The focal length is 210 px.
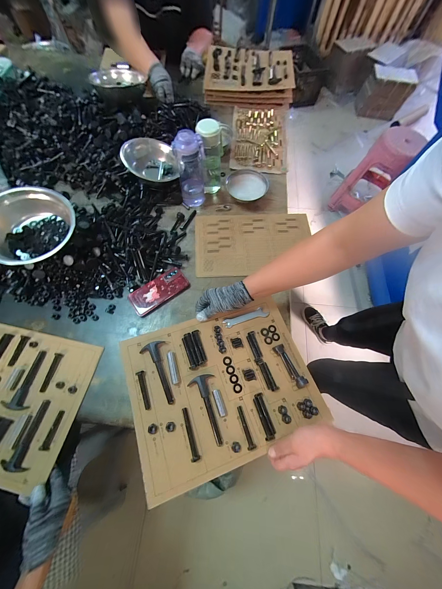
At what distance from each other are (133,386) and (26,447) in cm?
29.1

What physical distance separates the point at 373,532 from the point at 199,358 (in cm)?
146.3

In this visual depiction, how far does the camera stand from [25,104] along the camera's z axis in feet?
2.811

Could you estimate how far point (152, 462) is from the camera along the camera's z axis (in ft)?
1.302

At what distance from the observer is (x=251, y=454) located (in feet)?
1.318

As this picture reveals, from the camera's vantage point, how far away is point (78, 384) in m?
0.519

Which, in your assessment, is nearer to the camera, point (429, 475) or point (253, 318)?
point (429, 475)

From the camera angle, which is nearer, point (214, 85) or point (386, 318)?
point (386, 318)

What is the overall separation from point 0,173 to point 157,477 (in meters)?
1.073

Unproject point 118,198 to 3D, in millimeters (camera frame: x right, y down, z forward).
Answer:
(-363, -343, 735)

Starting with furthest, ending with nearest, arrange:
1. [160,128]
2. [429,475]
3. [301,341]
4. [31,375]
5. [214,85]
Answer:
[301,341]
[214,85]
[160,128]
[31,375]
[429,475]

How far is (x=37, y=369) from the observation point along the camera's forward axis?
533 millimetres

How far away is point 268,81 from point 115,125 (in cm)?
74.9

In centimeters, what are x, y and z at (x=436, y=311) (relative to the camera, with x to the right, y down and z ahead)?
(24.1, 1.9, 23.1)

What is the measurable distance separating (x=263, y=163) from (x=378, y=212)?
0.647 metres

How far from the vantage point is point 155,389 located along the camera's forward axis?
0.443m

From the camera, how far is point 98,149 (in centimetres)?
78.4

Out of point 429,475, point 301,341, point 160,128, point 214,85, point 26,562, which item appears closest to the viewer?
point 429,475

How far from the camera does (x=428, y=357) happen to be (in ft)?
0.821

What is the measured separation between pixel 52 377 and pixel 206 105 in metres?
1.259

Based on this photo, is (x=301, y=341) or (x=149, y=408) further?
(x=301, y=341)

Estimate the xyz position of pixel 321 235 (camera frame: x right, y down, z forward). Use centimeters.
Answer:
(18.6, -10.9, 38.3)

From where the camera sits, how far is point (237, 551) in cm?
98.0
